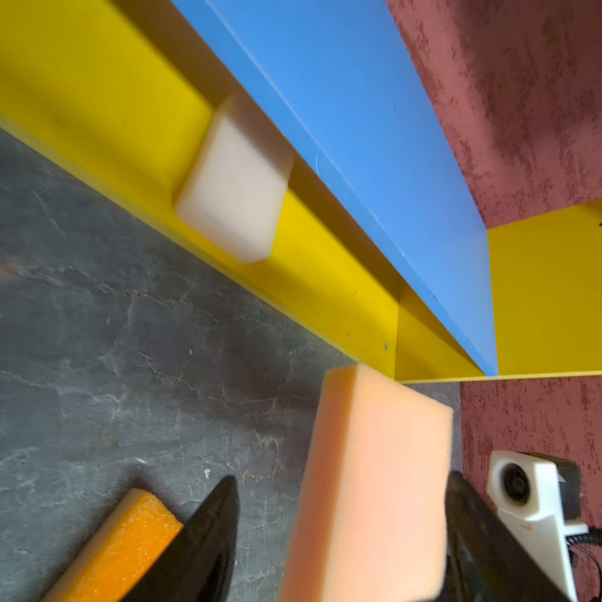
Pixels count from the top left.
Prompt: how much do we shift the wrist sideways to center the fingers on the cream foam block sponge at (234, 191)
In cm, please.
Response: 7.7 centimeters left, more or less.

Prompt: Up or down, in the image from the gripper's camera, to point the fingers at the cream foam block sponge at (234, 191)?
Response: I'd say up.

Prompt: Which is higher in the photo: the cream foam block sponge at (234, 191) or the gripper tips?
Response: In the photo, the cream foam block sponge at (234, 191) appears higher than the gripper tips.

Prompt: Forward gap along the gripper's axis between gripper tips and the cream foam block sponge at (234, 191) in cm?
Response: Estimated 19.6 centimeters.

